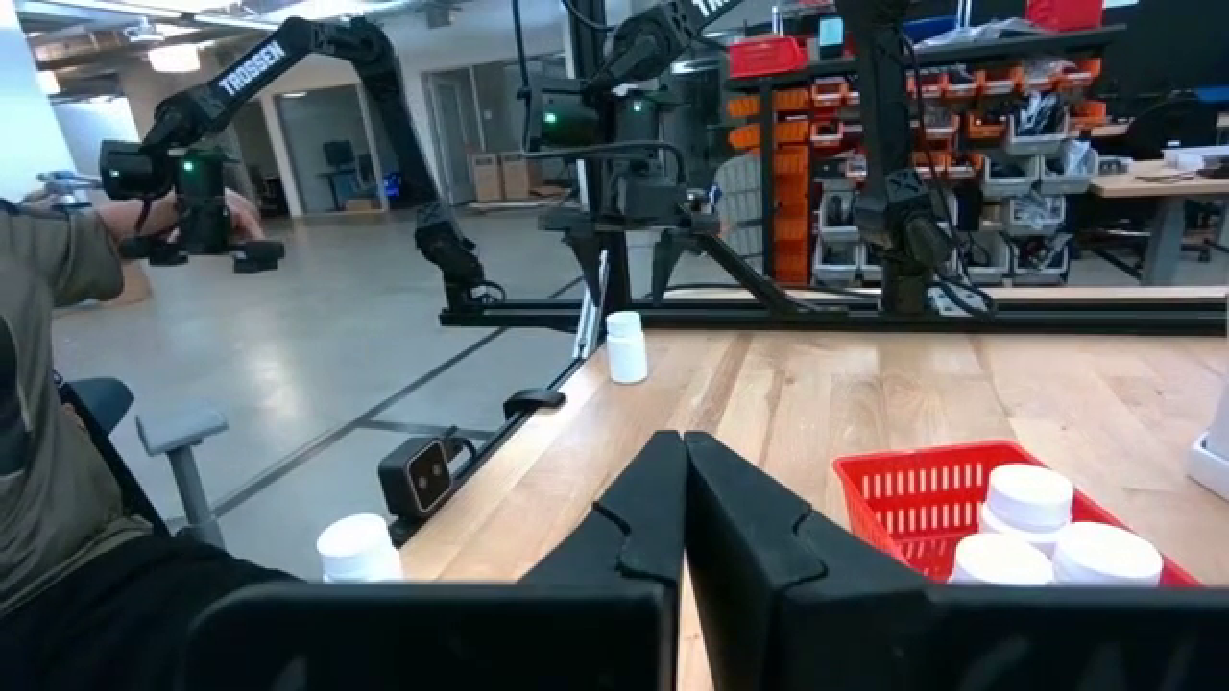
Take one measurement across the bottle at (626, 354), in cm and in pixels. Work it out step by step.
Actual size ≈ 7.3 cm
Endpoints: (623, 313), (629, 382)
Size in pixels = √((629 − 623)² + (382 − 313)²) = 69 px
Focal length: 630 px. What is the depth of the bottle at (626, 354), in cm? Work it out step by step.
Depth = focal length × actual size ÷ size in pixels = 630 × 7.3 ÷ 69 = 66.7 cm
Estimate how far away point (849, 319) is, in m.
0.74
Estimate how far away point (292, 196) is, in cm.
480.0
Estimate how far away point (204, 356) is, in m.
3.66
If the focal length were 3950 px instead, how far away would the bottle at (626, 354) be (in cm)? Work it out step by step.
Depth = focal length × actual size ÷ size in pixels = 3950 × 7.3 ÷ 69 = 417.9 cm
